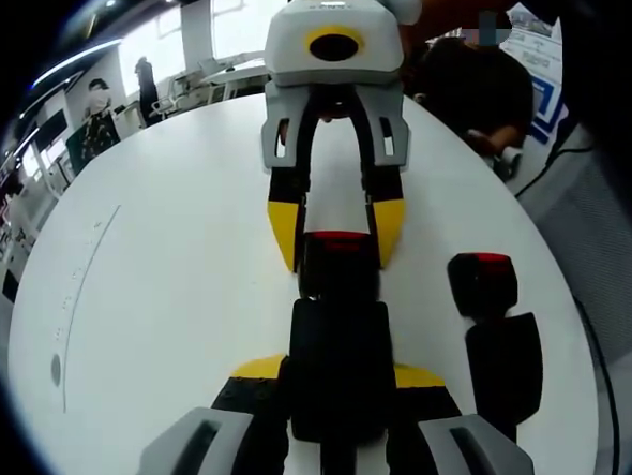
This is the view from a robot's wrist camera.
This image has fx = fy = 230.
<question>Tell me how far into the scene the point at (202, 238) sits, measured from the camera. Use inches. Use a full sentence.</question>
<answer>The point at (202, 238) has a depth from the camera of 7.5 inches.</answer>
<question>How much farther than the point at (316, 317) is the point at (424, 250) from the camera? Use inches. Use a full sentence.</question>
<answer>The point at (424, 250) is more remote from the camera than the point at (316, 317) by 2.5 inches.</answer>
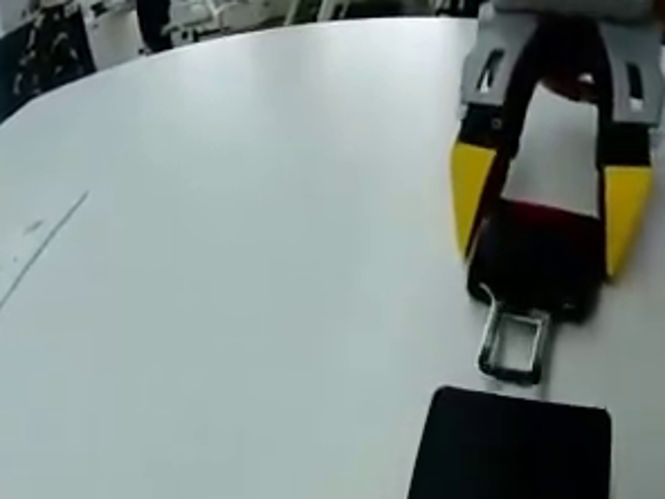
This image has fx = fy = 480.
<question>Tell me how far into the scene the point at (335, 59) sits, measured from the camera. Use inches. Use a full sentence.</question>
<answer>The point at (335, 59) has a depth from the camera of 18.5 inches.</answer>
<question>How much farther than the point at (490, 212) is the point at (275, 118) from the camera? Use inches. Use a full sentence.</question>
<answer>The point at (275, 118) is more remote from the camera than the point at (490, 212) by 6.6 inches.</answer>
